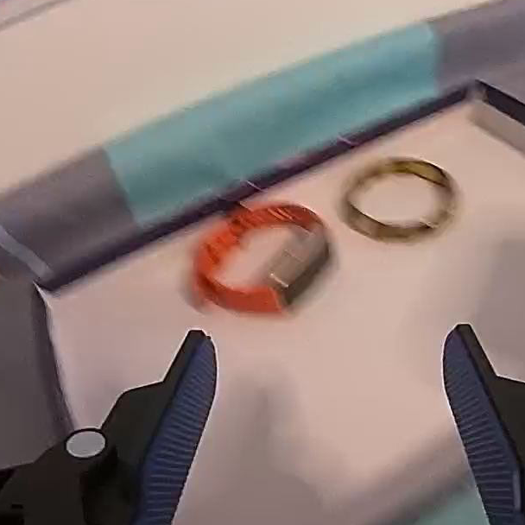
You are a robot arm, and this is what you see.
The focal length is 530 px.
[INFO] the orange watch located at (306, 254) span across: 0.07 metres
